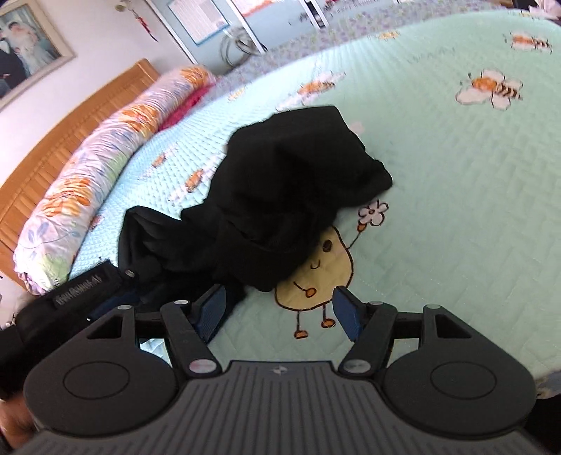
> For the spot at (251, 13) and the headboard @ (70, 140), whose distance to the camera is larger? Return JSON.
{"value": "spot at (251, 13)"}
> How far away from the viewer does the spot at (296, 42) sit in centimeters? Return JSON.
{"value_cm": 115.4}
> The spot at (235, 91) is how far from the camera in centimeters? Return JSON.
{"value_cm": 91.1}
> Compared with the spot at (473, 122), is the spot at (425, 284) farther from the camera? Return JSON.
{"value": false}
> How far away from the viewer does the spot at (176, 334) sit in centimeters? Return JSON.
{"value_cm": 7.1}
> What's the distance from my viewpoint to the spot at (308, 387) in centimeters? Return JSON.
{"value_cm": 5.0}
